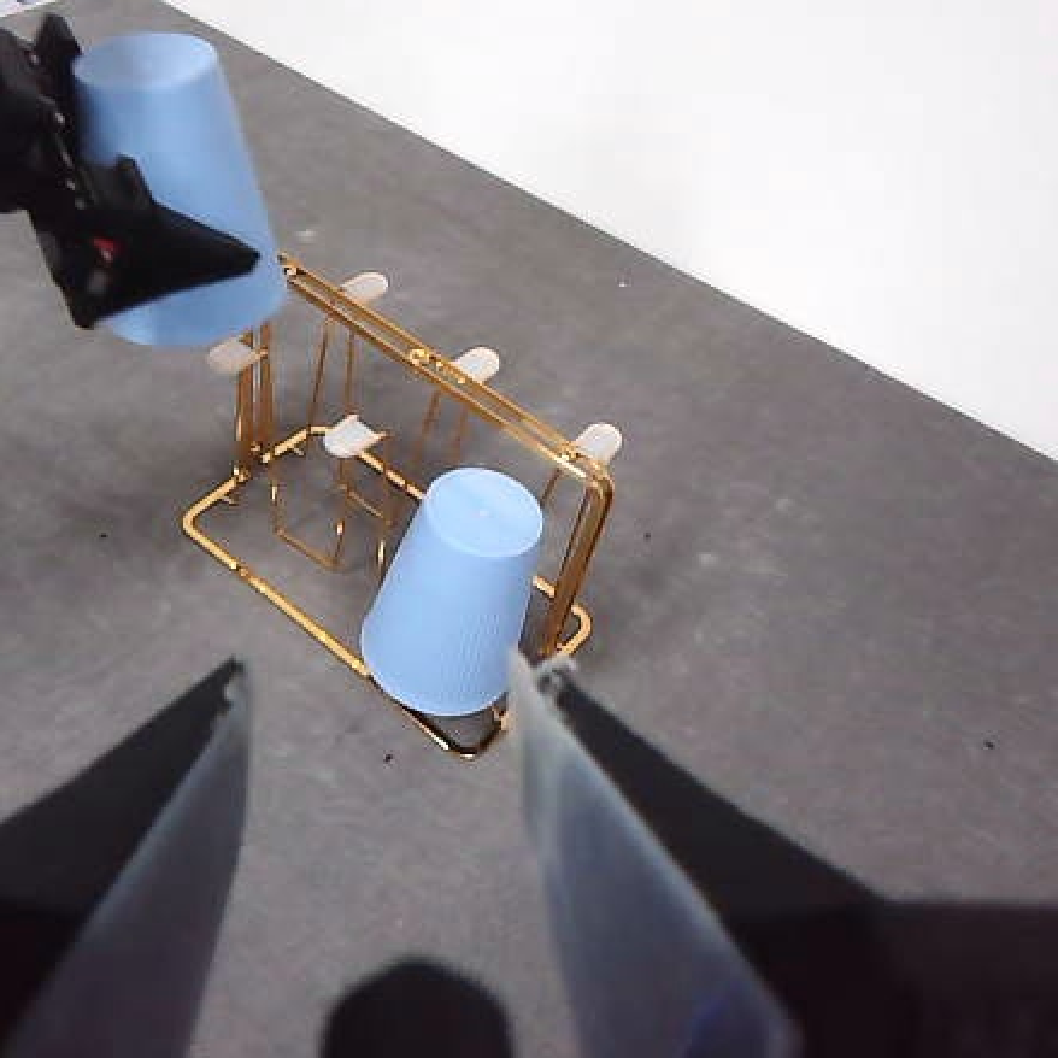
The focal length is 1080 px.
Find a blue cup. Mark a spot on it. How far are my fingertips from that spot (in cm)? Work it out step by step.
Where the fingertips would meet: at (401, 685), depth ≈ 13.4 cm
Blue cup: at (444, 622), depth ≈ 49.8 cm
Forward = object depth - fingertip depth = 49.8 - 13.4 = 36.4 cm
Right of the fingertips ≈ 2.0 cm
Down from the fingertips ≈ 4.2 cm
Straight-line distance = √(forward² + right² + down²) = √(36.4² + 2.0² + 4.2²) = 36.7 cm
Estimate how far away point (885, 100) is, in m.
0.74
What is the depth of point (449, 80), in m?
0.94
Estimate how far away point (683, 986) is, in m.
0.08
